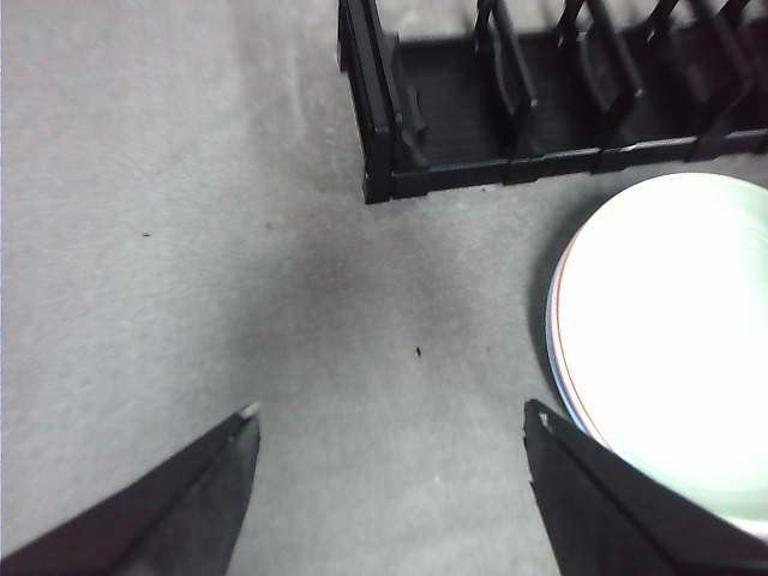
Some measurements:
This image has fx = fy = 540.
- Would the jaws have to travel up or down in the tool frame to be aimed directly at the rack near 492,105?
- up
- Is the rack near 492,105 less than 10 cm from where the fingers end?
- no
